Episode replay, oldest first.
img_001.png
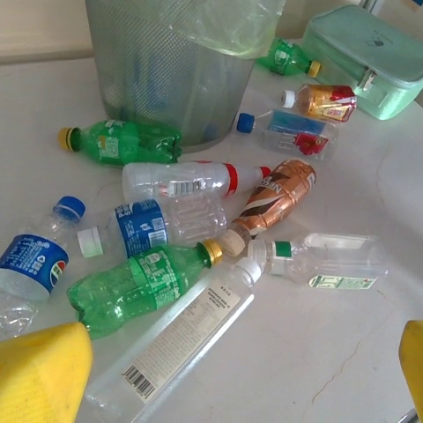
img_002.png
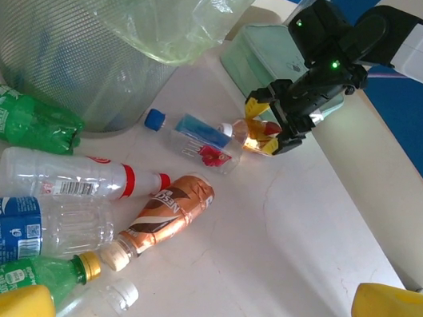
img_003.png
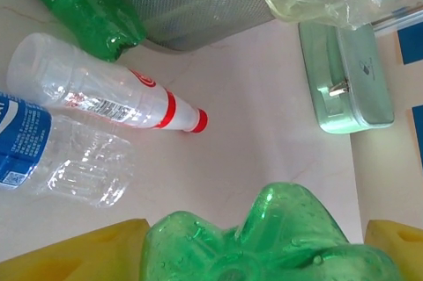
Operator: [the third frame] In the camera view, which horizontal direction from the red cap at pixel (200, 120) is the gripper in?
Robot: right
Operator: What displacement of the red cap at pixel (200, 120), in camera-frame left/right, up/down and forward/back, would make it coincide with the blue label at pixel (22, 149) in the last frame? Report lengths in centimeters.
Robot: 9 to the left, 1 down, 18 back
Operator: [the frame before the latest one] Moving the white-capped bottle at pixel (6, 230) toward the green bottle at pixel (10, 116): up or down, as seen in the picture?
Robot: up
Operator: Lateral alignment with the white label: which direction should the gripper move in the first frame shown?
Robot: left
